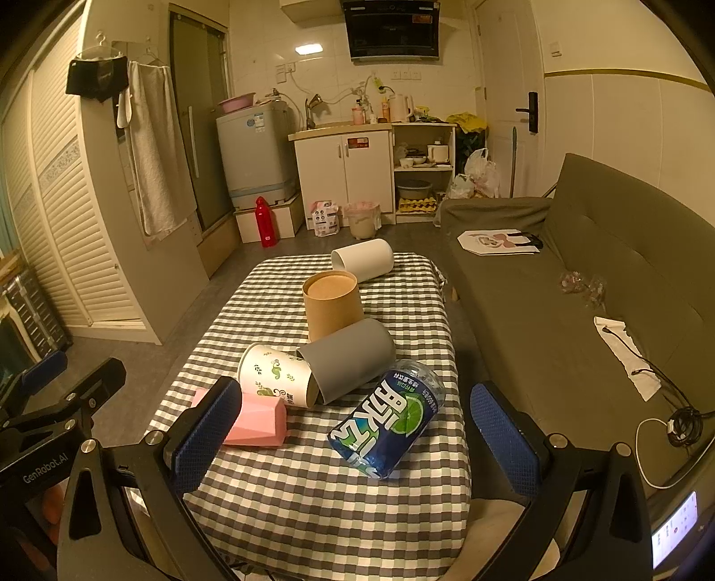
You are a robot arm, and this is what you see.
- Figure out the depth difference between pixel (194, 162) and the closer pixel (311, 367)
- 1154 mm
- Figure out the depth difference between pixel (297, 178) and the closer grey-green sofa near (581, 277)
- 1368 mm
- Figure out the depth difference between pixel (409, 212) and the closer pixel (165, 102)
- 1123 mm
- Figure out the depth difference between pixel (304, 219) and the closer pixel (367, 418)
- 2030 mm
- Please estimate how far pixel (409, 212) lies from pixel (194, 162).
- 1634 mm
